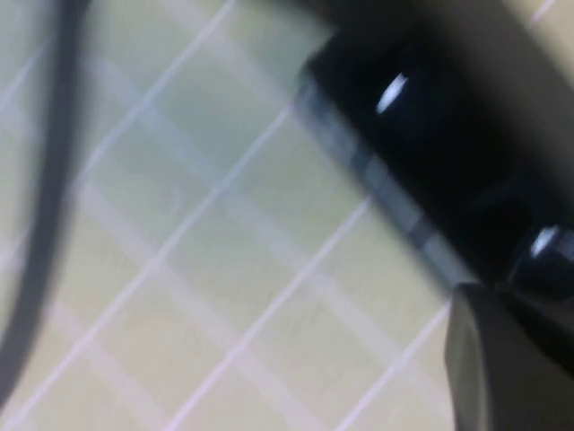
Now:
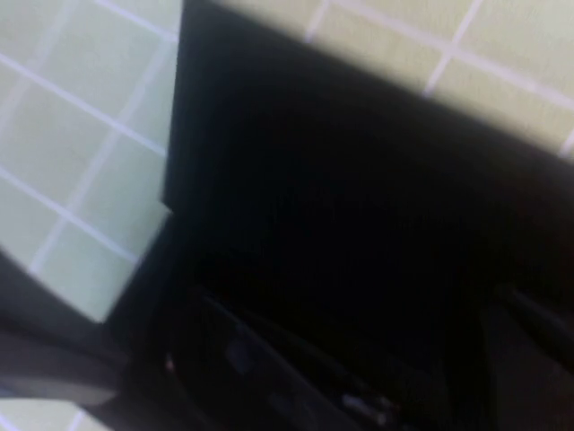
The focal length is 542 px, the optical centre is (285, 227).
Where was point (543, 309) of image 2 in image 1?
on the gripper
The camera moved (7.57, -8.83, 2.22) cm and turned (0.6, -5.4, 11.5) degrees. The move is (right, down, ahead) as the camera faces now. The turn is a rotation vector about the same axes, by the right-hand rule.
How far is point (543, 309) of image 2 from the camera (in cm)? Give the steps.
In image 1: it moves with the camera, so can't triangulate
Estimated depth ~ 10.4 cm
